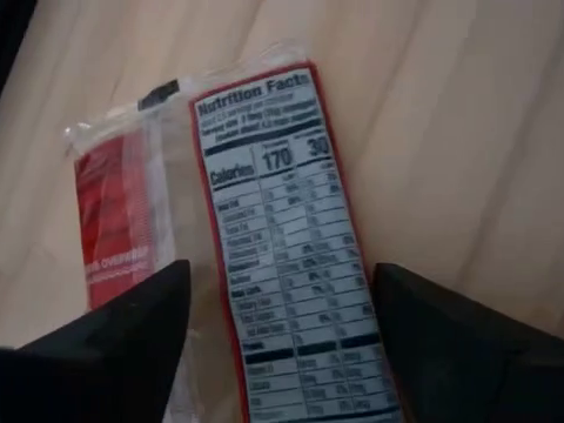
Prompt: What's the left-right separation from the fingertips to the flat red popcorn packet located at (274, 248)?
Response: Roughly 0.4cm to the left.

Prompt: How far up or down in the gripper frame must the TCP shift to be aligned with the flat red popcorn packet located at (274, 248)?
Response: 0.8cm up.

